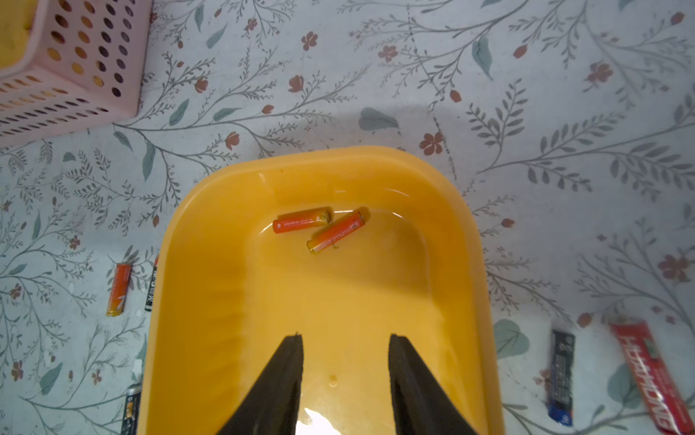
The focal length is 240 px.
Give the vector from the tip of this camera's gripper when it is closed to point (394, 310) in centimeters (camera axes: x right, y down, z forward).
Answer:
(3.2, 1.0, 6.6)

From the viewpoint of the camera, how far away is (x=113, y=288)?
220 millimetres

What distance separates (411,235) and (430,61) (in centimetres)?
12.7

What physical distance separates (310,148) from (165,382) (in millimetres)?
166

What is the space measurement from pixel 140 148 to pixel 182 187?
74mm

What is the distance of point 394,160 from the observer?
0.369ft

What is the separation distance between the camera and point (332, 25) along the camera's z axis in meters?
0.217

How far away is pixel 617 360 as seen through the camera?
0.130 m

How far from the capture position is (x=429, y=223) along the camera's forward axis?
0.155 m

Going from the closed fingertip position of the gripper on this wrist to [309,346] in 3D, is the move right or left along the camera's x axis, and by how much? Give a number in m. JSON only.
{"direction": "left", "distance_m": 0.025}

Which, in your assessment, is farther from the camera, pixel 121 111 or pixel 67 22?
pixel 121 111

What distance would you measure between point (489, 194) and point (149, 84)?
0.348 meters

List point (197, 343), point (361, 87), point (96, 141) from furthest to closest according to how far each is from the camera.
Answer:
point (96, 141)
point (361, 87)
point (197, 343)

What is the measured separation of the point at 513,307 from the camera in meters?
0.146

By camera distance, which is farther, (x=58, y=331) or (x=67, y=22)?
(x=58, y=331)

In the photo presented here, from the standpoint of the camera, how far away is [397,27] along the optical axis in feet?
0.656

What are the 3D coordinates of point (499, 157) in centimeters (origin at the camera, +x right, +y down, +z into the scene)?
(10.4, -3.5, 16.2)

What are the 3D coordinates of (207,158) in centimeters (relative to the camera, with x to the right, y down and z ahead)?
(-12.9, -4.8, 22.9)

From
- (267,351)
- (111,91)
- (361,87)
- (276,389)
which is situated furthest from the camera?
(111,91)

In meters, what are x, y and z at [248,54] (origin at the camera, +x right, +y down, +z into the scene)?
(-0.093, -0.144, 0.237)

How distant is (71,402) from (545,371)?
379mm

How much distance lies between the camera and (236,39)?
0.245 meters

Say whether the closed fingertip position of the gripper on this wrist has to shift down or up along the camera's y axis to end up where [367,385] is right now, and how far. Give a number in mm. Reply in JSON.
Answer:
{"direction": "down", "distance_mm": 53}

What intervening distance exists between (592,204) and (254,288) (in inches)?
8.92

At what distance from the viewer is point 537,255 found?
147 millimetres

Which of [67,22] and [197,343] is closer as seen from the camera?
[197,343]

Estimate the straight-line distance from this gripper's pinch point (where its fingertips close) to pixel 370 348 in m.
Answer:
0.075
